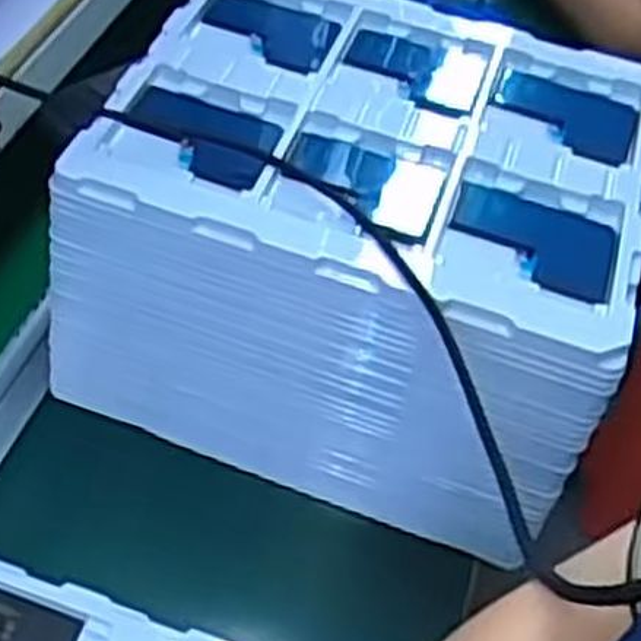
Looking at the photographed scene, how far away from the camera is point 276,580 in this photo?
28.79 inches

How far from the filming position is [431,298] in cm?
59.6

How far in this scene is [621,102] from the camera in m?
0.750

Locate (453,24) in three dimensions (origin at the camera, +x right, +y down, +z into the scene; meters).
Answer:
(0.088, -0.198, 0.763)

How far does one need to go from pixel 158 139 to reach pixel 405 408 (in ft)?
0.682

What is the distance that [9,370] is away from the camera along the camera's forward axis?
0.728 m

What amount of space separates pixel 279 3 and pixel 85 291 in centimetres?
25.6

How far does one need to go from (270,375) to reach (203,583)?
158 millimetres

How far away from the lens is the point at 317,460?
706 mm

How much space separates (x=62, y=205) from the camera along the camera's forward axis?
2.053 ft

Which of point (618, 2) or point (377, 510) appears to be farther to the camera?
point (618, 2)

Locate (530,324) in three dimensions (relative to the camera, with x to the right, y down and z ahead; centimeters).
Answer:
(10.5, 0.1, 59.3)

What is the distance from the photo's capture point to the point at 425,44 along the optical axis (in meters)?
0.758

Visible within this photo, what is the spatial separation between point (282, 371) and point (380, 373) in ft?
0.195

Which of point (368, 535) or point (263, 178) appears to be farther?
point (368, 535)

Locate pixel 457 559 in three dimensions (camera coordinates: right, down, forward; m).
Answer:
(0.082, 0.146, 0.724)

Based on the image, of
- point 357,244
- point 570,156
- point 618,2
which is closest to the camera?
point 357,244

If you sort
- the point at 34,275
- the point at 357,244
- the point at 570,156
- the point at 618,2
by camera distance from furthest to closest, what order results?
the point at 618,2
the point at 34,275
the point at 570,156
the point at 357,244

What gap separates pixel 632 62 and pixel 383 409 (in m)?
0.290

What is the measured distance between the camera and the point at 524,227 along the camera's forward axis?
0.655m

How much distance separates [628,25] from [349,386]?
0.613 m

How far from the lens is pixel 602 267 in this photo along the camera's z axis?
64.5 centimetres
